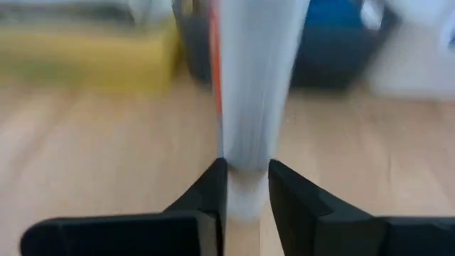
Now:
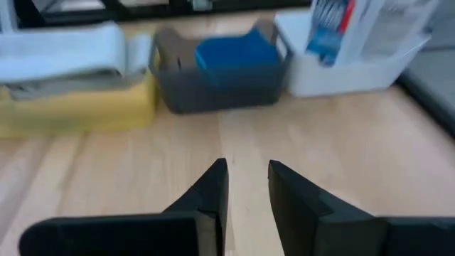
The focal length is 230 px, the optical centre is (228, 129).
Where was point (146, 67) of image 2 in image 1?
[170, 13]
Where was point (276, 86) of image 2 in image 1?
[356, 68]
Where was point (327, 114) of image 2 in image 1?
[425, 124]
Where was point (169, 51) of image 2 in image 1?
out of view
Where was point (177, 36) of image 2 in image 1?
out of view
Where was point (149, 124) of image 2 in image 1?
[162, 93]
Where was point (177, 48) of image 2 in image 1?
out of view
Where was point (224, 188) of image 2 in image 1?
on the gripper
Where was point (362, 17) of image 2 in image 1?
out of view
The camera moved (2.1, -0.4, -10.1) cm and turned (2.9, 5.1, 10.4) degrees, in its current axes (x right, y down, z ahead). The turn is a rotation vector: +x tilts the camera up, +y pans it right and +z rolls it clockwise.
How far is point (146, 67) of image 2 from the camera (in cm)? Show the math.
Match in image 1: (170, 13)
Lens distortion: small
With the camera's turn undone = (170, 13) rotated by (-2.9, -5.1, -10.4) degrees = (130, 38)
Disparity in y = 38 - 67 = -29 px
Pixels from centre = 38 - 129 = -91 px
Depth = (focal length * move down - pixels from centre * move ahead) / disparity = (230 * (-0.4) - (-91) * (-10.1)) / (-29) = (-92 - 919.1) / (-29) = -1011.1 / (-29) = 34.9 cm
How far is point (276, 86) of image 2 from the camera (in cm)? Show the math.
Match in image 1: (356, 68)
Lens distortion: small
With the camera's turn undone = (356, 68) rotated by (-2.9, -5.1, -10.4) degrees = (318, 63)
Disparity in x = 318 - 276 = 42 px
Pixels from centre = 318 - 228 = 90 px
Depth = (focal length * move right - pixels from centre * move ahead) / disparity = (230 * 2.1 - 90 * (-10.1)) / 42 = (483 - (-909)) / 42 = 1392 / 42 = 33.1 cm
